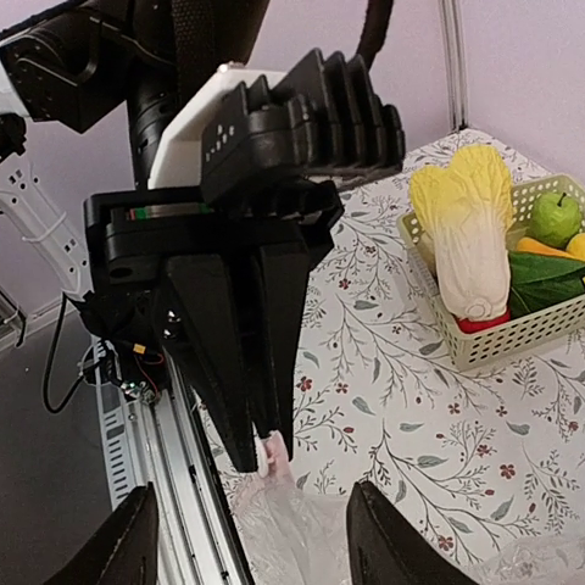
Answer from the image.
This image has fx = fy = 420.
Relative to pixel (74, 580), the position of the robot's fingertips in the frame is higher.
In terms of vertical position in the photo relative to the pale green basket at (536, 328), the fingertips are further down.
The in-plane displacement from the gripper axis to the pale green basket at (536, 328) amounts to 12.5 inches to the right and 4.4 inches down.
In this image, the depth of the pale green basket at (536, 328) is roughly 14.8 inches.
